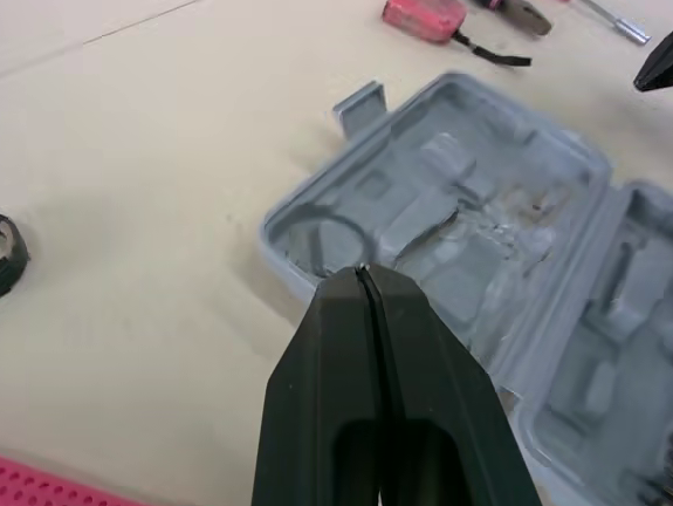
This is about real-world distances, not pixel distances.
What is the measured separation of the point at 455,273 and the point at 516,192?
0.252 feet

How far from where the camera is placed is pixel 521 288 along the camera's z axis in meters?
0.226

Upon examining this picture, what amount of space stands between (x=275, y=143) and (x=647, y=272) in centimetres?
20.9

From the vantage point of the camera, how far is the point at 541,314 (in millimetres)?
209

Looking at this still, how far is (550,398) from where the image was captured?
19.0cm

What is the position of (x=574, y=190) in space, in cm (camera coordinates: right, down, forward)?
(13.9, -3.7, 27.0)

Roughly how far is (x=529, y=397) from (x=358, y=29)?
297 millimetres

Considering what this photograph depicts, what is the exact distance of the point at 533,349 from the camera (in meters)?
0.197

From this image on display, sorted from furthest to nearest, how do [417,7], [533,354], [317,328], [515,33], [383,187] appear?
[515,33] → [417,7] → [383,187] → [533,354] → [317,328]

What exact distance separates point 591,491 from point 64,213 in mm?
245

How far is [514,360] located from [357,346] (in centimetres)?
14.8

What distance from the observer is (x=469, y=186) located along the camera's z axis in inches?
10.01

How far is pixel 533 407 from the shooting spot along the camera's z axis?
17.7cm

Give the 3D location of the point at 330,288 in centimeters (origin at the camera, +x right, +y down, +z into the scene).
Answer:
(-0.1, 0.6, 8.0)

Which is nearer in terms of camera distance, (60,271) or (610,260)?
(60,271)

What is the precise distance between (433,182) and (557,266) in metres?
0.076

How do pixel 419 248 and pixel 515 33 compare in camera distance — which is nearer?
pixel 419 248

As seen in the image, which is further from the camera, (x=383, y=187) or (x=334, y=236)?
(x=383, y=187)

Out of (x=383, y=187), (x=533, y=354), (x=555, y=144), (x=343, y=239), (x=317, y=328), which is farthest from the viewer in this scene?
(x=555, y=144)

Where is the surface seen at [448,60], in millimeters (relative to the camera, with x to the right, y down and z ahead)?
(87, -150, 356)

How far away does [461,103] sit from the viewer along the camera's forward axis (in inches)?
11.93

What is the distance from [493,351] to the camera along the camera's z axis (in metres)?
0.200

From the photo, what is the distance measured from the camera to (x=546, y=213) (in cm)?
25.7
